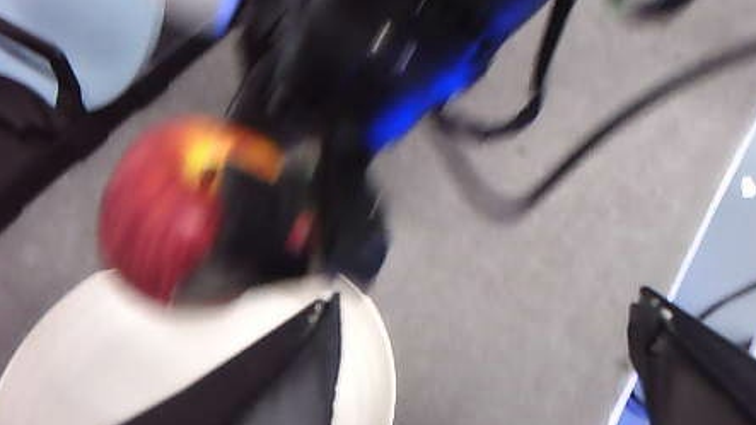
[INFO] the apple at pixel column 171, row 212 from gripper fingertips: 14 cm.
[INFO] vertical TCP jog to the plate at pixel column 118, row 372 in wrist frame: 18 cm down.
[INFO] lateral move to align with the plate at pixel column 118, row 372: 20 cm left.
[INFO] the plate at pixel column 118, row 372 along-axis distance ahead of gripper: 24 cm.
